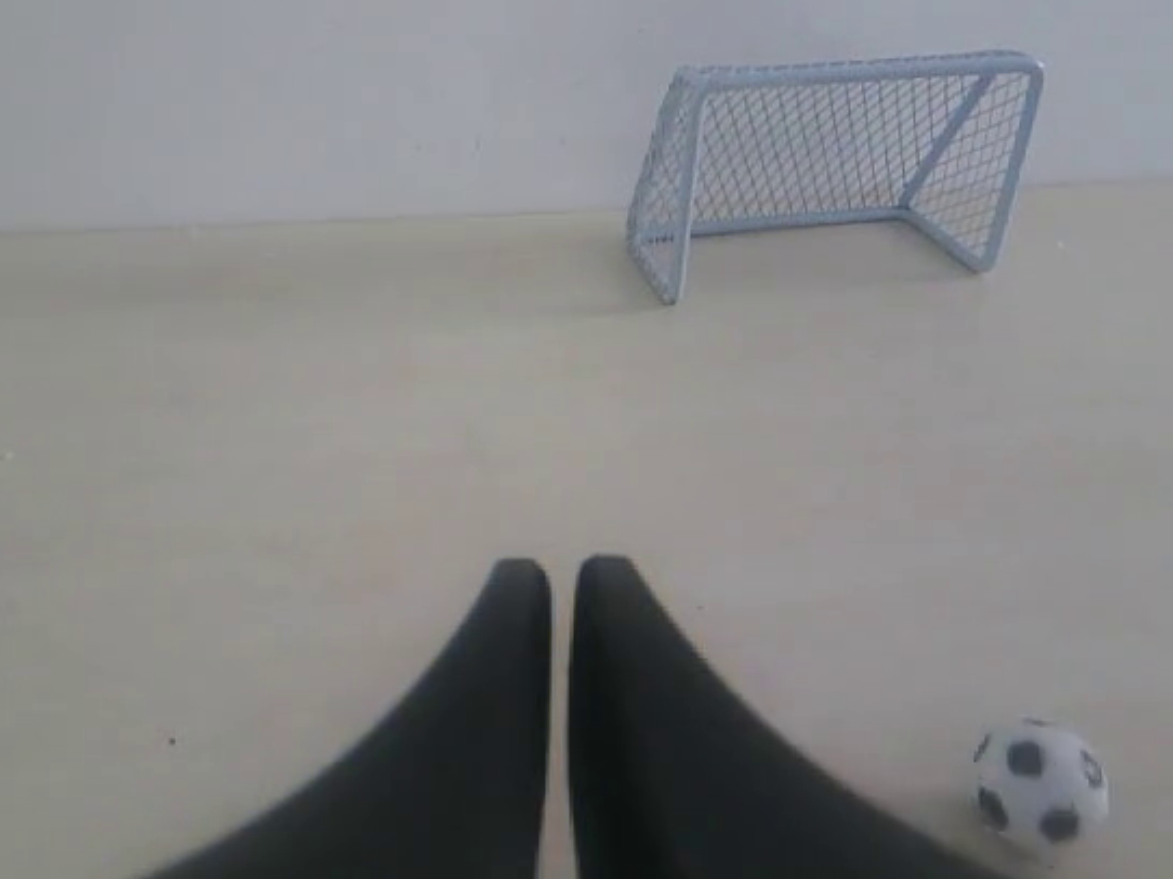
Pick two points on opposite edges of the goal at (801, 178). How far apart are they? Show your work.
Actual size ≈ 21.4 cm
Edges: (636, 188), (1020, 167)
Apparent size = √((1020 - 636)² + (188 - 167)²) = 385 px
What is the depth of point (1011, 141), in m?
0.642
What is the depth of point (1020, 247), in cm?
66.6
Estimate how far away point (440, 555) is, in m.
0.405
